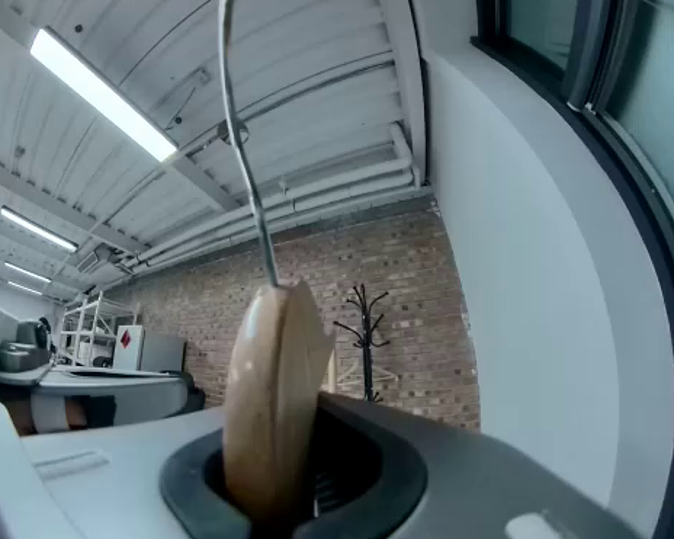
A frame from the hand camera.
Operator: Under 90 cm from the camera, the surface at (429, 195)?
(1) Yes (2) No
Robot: (2) No
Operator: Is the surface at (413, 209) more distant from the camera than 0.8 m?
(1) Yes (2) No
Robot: (1) Yes
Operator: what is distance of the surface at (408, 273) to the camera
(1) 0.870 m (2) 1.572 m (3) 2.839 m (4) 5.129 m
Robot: (2) 1.572 m
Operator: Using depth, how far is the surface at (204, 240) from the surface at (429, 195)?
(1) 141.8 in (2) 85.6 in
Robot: (2) 85.6 in
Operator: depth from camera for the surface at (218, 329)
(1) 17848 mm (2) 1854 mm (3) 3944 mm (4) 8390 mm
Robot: (2) 1854 mm
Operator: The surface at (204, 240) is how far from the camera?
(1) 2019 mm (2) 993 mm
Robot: (1) 2019 mm
